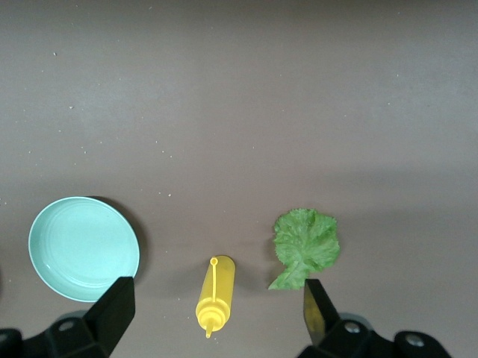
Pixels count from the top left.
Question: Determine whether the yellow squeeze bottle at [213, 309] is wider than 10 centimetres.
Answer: No

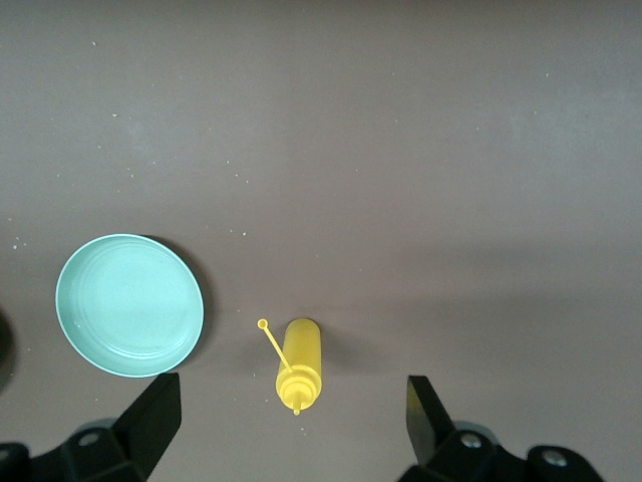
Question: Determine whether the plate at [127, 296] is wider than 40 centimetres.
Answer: No

